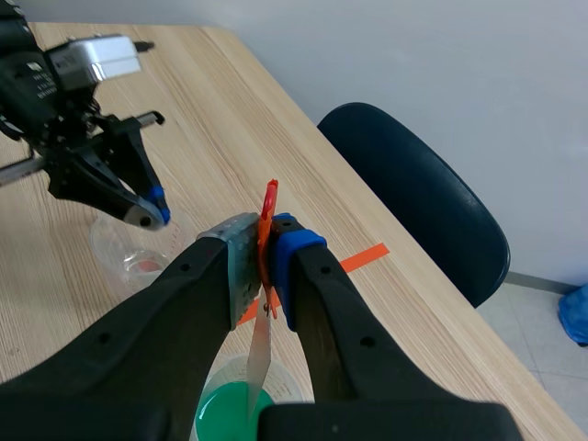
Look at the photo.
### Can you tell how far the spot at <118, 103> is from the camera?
57.6 cm

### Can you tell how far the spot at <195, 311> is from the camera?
8.4 cm

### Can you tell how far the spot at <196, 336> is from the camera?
8.6 cm

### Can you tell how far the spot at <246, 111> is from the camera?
66.2 cm

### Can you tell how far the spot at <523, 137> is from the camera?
104.0 cm

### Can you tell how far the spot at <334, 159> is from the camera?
65.3 cm

